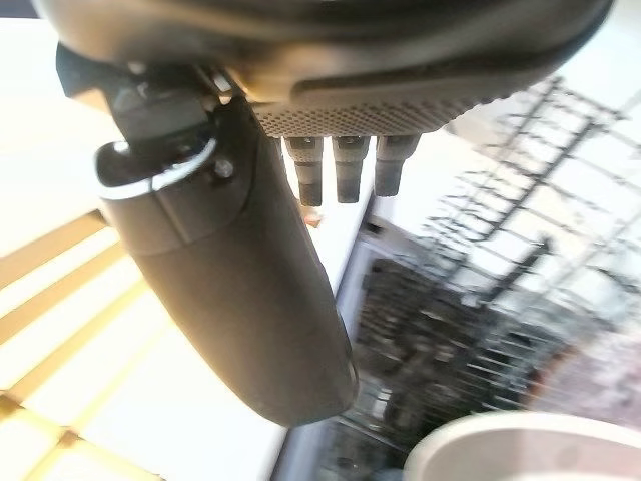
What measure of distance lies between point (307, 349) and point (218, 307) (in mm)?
26

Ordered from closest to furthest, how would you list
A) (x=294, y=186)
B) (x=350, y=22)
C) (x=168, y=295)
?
(x=350, y=22) < (x=168, y=295) < (x=294, y=186)

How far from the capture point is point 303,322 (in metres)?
0.073

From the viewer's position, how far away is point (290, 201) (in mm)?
67

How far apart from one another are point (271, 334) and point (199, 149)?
4.1 centimetres

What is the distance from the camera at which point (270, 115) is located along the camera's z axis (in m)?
0.070

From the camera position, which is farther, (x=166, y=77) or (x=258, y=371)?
(x=258, y=371)

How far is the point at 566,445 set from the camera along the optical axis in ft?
0.610

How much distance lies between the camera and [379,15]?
43mm

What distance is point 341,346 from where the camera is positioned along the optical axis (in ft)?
0.288

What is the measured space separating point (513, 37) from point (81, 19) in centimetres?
6.5

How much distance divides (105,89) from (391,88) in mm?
48

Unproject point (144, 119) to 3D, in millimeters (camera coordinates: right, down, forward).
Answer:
(-29, -22, 51)

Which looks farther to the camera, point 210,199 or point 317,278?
point 317,278

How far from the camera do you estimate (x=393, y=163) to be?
0.138m

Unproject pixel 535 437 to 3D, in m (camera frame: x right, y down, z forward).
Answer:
(0.134, 0.116, 0.189)

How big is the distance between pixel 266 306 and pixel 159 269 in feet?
0.074

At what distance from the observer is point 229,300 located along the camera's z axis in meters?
0.063

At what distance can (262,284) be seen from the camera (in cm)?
6.3

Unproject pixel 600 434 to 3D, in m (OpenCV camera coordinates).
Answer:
(0.168, 0.110, 0.180)

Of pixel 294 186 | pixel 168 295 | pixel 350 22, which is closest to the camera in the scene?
pixel 350 22

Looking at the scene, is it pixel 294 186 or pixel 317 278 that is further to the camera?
pixel 294 186

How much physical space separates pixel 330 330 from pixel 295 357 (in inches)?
0.47
